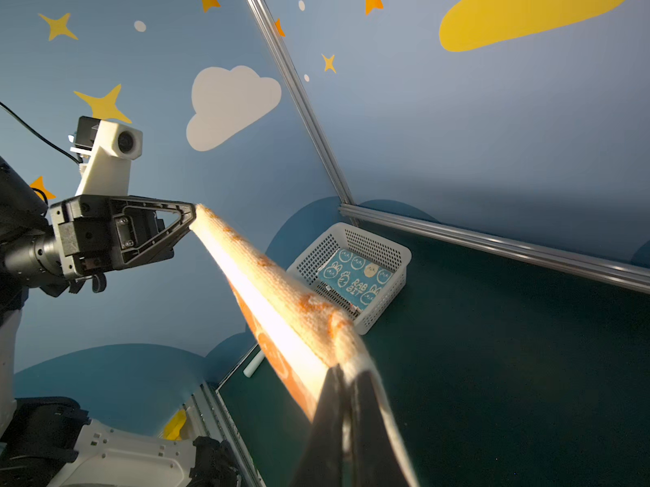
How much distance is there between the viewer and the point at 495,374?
0.534 meters

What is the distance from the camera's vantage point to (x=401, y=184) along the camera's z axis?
79.0 centimetres

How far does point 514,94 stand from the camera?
0.432 metres

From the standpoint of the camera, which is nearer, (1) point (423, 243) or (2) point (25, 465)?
(2) point (25, 465)

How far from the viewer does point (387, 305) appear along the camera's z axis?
740 millimetres

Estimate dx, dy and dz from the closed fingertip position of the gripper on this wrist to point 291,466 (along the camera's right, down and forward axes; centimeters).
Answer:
(-7.2, 39.1, 50.8)

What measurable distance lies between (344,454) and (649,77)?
1.753 ft

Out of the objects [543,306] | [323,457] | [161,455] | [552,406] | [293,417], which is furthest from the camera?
[293,417]

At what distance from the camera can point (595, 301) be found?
20.86 inches

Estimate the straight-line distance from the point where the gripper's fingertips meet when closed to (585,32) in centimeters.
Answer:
51.1

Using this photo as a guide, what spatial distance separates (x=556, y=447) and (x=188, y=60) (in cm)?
102.8

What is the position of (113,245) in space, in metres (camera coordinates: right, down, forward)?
(-0.202, 0.001, 0.274)

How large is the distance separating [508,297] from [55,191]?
1006mm

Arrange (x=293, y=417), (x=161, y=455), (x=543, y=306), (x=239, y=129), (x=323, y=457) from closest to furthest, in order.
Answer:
(x=323, y=457) → (x=161, y=455) → (x=543, y=306) → (x=293, y=417) → (x=239, y=129)

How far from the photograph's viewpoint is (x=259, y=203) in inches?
33.97

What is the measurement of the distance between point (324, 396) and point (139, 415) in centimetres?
95.9

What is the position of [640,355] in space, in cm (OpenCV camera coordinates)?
(54.1, 18.0, 44.8)

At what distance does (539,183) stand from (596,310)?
26.3 centimetres

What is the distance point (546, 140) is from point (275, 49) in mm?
695

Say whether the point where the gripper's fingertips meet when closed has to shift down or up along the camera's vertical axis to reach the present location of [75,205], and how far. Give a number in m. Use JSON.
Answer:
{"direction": "up", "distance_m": 0.077}

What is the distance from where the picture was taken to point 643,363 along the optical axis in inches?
17.37

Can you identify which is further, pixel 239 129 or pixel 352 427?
pixel 239 129

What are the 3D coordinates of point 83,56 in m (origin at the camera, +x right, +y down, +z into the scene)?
(-0.489, -0.355, 0.561)

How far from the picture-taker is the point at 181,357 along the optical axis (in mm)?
828

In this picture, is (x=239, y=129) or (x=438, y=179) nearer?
(x=438, y=179)

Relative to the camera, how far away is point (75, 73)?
0.562 meters

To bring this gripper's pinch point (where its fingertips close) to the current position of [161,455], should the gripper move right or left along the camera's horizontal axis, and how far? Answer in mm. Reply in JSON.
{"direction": "left", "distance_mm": 284}
